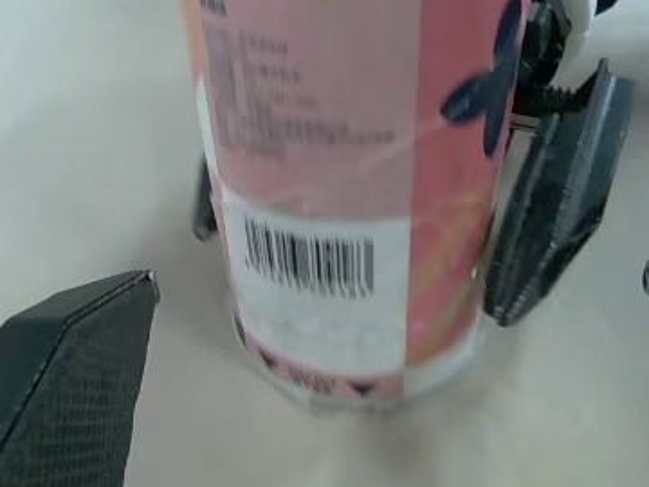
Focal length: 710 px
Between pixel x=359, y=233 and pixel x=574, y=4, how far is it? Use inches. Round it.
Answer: approximately 5 inches
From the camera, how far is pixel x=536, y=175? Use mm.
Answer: approximately 152 millimetres
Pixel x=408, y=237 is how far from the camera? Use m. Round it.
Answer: approximately 0.13 metres
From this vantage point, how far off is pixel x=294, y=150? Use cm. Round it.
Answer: approximately 12 centimetres
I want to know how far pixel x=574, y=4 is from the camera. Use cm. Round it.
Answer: approximately 20 centimetres
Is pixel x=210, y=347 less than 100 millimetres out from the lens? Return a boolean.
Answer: false
